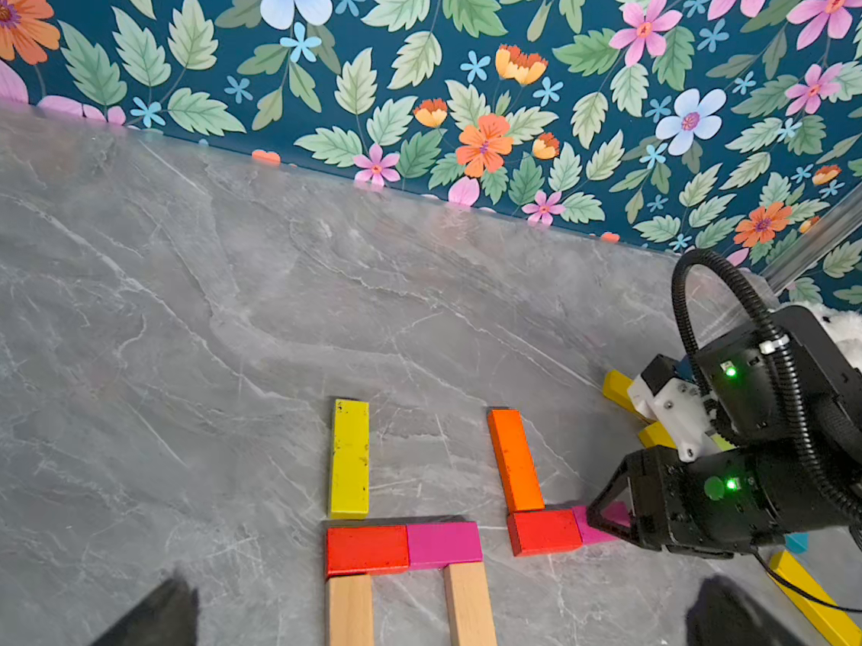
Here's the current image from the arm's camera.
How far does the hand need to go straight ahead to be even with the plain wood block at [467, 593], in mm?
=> 189 mm
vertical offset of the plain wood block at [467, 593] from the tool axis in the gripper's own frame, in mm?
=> down 258 mm
